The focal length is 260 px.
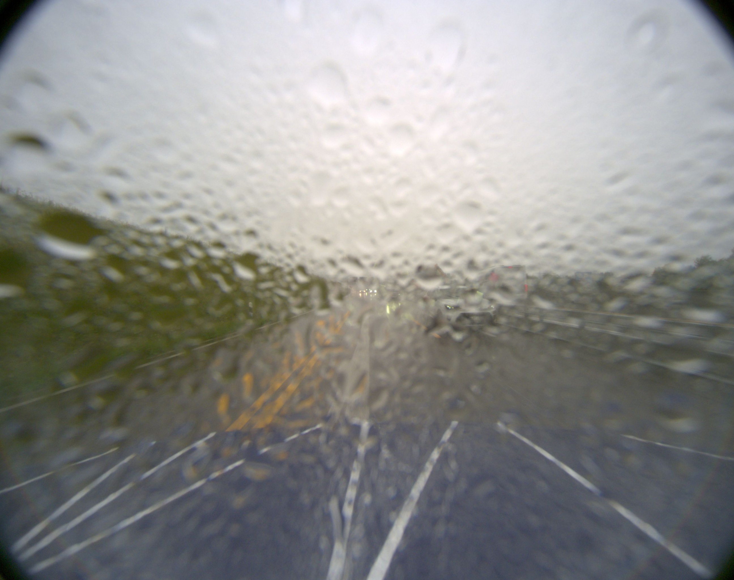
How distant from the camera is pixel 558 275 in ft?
232

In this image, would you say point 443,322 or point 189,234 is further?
point 189,234

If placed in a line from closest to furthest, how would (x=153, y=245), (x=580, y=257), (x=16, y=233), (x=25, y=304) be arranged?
(x=580, y=257) → (x=25, y=304) → (x=16, y=233) → (x=153, y=245)

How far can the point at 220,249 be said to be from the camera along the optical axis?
30760 millimetres

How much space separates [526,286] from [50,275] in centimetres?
2308

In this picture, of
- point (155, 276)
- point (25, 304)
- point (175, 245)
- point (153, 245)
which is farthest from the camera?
point (175, 245)

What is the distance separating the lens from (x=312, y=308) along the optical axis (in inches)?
907

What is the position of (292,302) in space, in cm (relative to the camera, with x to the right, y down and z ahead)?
(-828, 103, 2829)

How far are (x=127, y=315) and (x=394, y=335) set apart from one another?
1001 centimetres

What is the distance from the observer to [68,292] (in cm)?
919

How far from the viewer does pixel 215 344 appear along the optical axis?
373 inches

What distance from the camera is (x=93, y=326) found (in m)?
8.49

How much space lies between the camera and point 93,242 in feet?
43.9

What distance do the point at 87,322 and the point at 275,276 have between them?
1145 inches

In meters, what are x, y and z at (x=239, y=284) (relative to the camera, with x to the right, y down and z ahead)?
(-11.29, -0.74, 22.62)

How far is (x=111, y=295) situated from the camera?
1052cm

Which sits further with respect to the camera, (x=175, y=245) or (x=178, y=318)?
(x=175, y=245)

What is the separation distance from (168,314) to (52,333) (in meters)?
4.12

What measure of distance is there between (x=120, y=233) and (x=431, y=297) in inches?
739

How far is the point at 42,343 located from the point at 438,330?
39.3ft

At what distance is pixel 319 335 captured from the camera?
935 cm

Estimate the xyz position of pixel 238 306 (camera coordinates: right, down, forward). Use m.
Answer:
(-8.85, 0.91, 17.60)

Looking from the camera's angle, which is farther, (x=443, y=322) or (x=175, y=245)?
(x=175, y=245)
